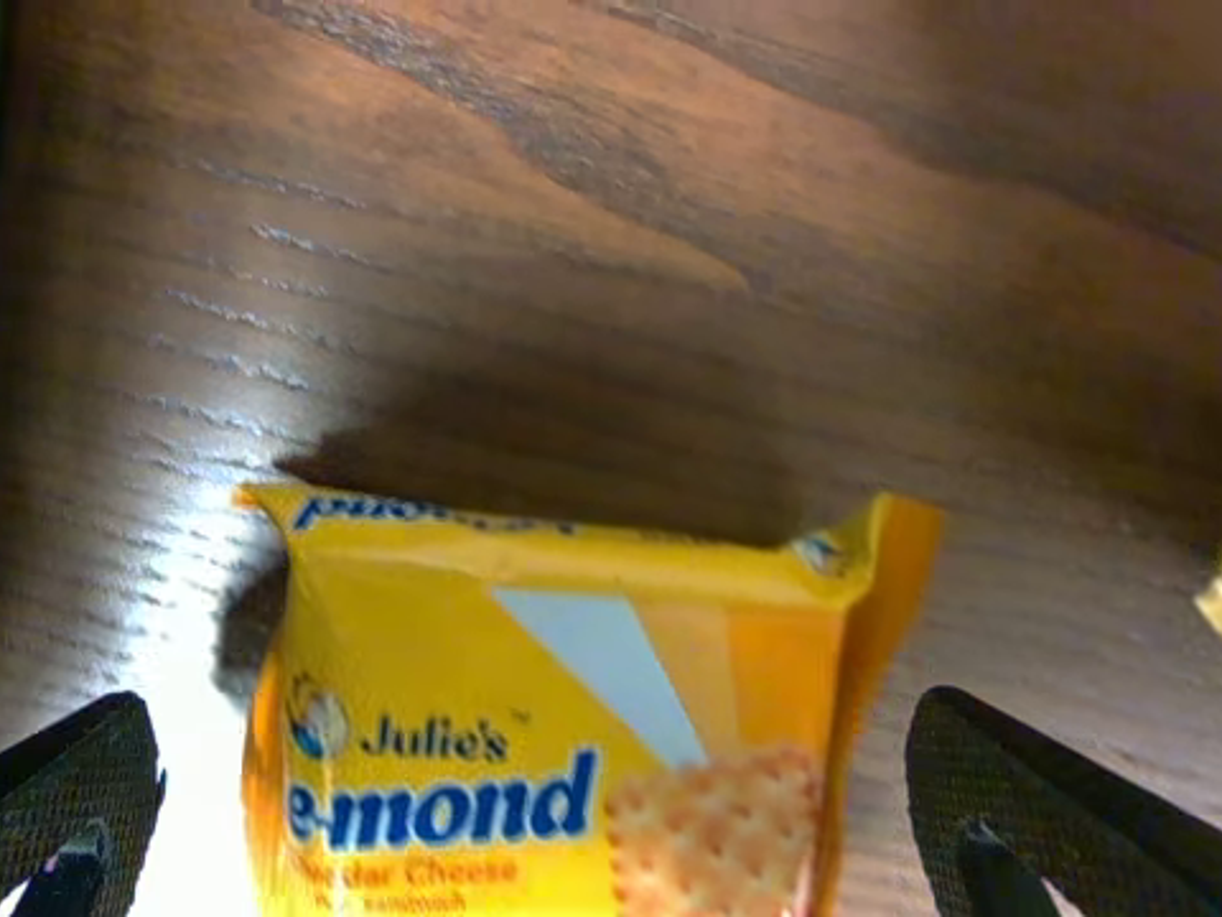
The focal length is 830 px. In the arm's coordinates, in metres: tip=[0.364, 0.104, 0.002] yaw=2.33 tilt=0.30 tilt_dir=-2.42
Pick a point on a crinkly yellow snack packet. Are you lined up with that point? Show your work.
Crinkly yellow snack packet: pixel (563, 696)
Where the gripper would land: (517, 758)
Offset right in the picture ~ 0.004 m
Offset up in the picture ~ 0.011 m
Picture right, in the arm's axes = (cos(yaw), sin(yaw)) = (cos(2.33), sin(2.33)) = (-0.688, 0.725)
Picture up, in the arm's axes = (-sin(yaw), cos(yaw)) = (-0.725, -0.688)
Move = offset right * picture right + offset up * picture up = 0.004 * (-0.688, 0.725) + 0.011 * (-0.725, -0.688) = (-0.011, -0.005) m
Goal = tip + move = (0.364, 0.104) + (-0.011, -0.005) = (0.353, 0.099) m
Distance to move = sqrt((-0.011)**2 + (-0.005)**2) = 0.012 m
Lined up (within 0.02 m)? 0.012 < 0.02, so yes
